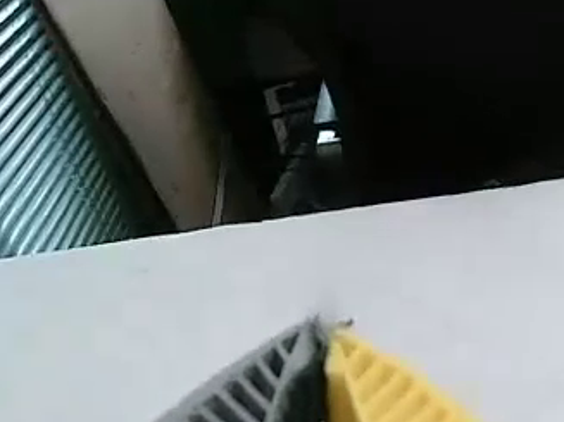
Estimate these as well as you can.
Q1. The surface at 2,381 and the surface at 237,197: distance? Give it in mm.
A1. approx. 1055 millimeters

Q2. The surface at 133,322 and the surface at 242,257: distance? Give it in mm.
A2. approx. 78 millimeters

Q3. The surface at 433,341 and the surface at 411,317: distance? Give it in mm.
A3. approx. 23 millimeters

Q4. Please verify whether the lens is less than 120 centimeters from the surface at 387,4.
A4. yes

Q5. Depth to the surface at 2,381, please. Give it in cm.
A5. approx. 46.5 centimeters

